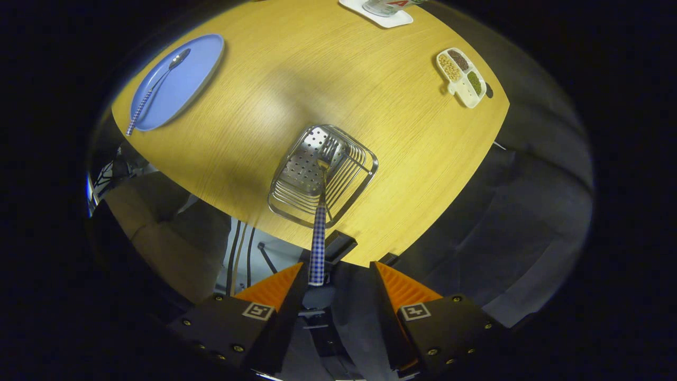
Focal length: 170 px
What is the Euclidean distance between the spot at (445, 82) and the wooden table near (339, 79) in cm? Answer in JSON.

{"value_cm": 21.3}

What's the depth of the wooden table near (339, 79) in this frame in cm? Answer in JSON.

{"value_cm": 18.7}

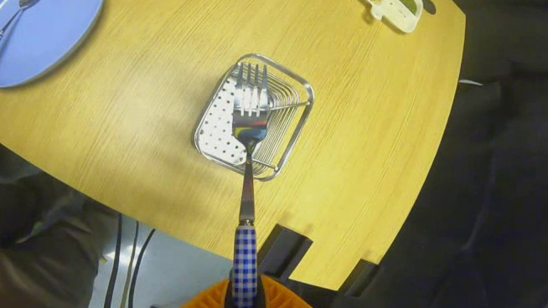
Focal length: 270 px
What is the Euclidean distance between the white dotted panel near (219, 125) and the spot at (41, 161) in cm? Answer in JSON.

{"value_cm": 21.7}

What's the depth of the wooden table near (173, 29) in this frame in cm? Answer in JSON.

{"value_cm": 27.4}

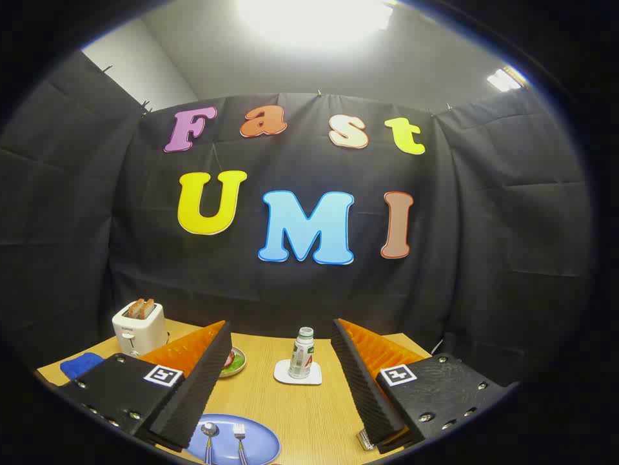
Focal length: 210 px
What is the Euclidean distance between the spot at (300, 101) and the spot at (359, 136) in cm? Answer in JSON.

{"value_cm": 31.8}

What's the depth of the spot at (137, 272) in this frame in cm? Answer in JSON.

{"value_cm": 71.0}

